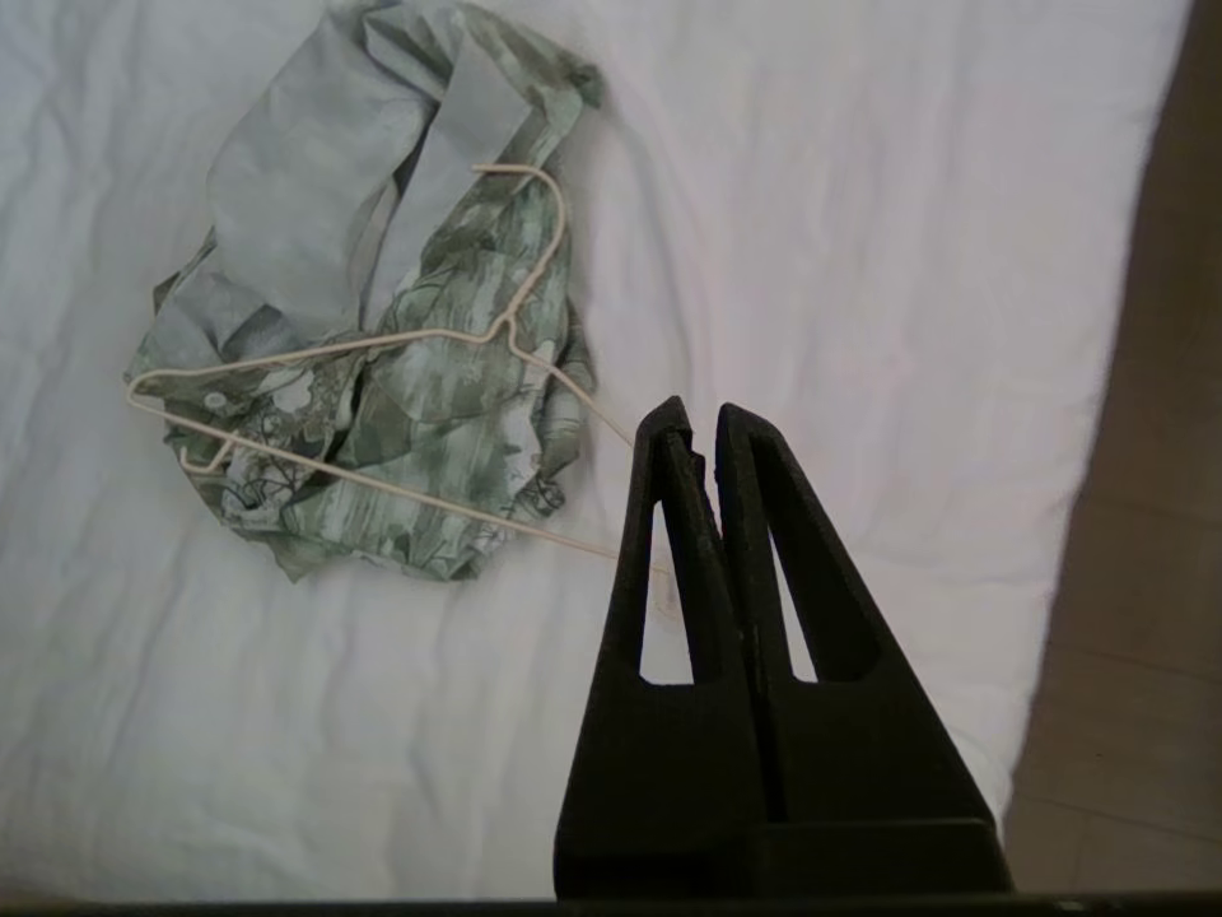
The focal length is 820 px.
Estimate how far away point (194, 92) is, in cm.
56.5
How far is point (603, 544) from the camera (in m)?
0.529
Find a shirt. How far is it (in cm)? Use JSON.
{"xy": [378, 420], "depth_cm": 49.9}
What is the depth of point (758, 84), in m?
0.540
